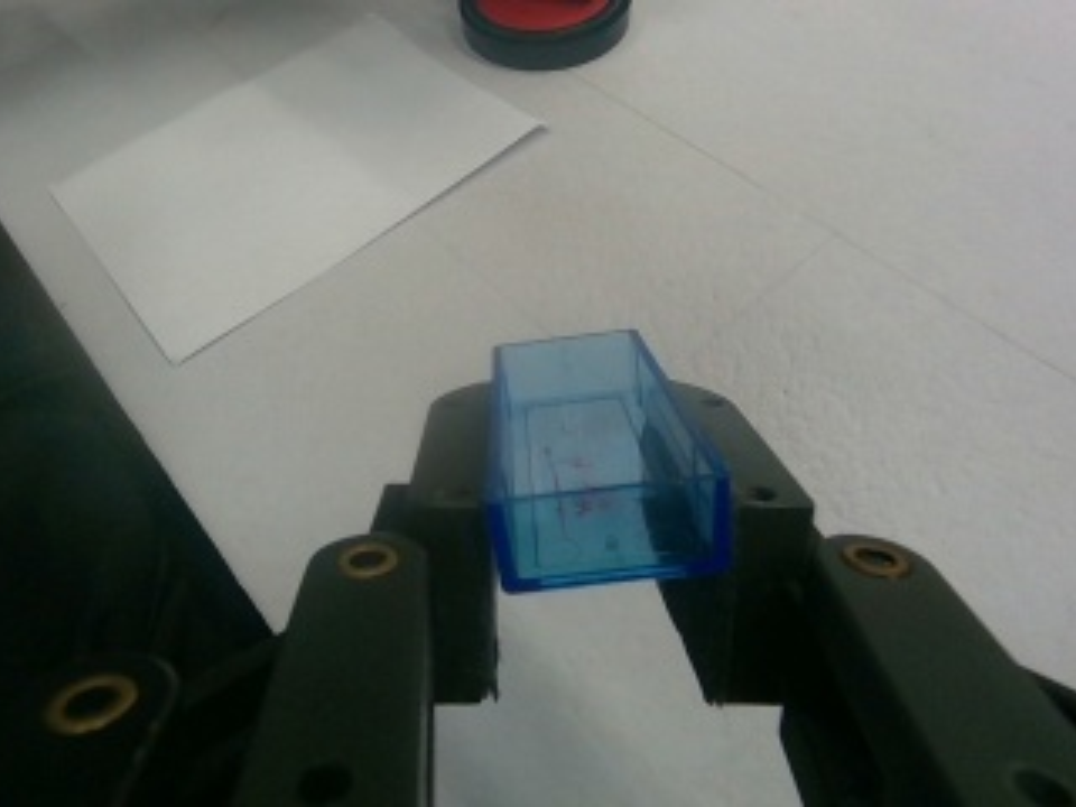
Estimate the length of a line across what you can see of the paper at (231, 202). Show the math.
Real size ≈ 14.3 cm
Edges: (116, 274), (441, 71)
Size in pixels = √((441 - 116)² + (274 - 71)²) = 383 px
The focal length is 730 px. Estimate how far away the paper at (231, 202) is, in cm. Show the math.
Distance = focal length × real size / size in pixels = 730 × 14.3 / 383 = 27.3 cm
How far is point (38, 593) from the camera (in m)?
0.206
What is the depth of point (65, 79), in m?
0.303
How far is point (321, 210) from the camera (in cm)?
25.1
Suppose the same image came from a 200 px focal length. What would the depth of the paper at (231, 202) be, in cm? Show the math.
Distance = focal length × real size / size in pixels = 200 × 14.3 / 383 = 7.5 cm
